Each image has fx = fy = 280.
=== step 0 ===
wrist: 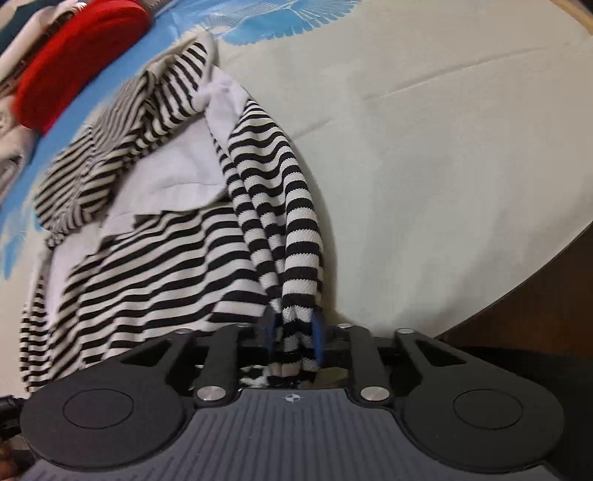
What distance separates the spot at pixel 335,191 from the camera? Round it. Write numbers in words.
Twenty centimetres
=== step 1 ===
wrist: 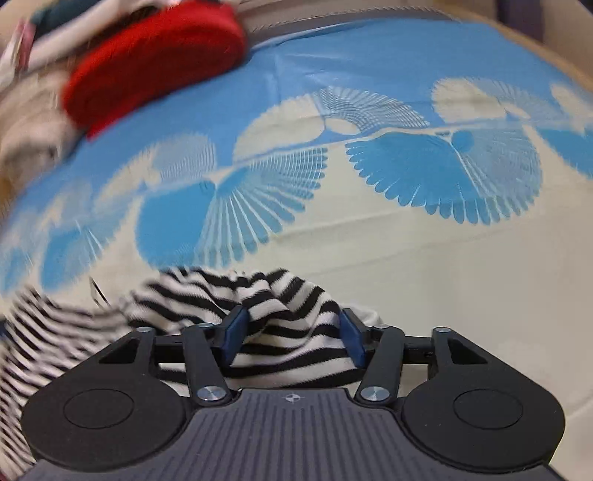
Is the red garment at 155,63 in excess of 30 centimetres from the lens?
Yes
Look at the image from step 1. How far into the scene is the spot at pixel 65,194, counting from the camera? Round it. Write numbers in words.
Forty-nine centimetres
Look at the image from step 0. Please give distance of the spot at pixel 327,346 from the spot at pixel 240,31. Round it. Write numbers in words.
Forty-eight centimetres
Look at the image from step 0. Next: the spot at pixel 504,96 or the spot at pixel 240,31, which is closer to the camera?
The spot at pixel 504,96
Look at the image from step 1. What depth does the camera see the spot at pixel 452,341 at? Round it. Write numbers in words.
Eight centimetres
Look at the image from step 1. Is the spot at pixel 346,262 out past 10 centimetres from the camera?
Yes
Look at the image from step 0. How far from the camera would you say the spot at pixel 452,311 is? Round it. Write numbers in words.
Fifteen centimetres
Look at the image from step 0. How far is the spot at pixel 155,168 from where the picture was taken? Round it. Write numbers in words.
Twenty-seven centimetres
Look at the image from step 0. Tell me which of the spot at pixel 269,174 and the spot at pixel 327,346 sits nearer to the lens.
The spot at pixel 327,346
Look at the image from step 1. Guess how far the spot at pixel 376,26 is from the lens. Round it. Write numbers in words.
Fifty-nine centimetres
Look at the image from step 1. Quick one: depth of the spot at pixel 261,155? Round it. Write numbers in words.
Thirty-three centimetres
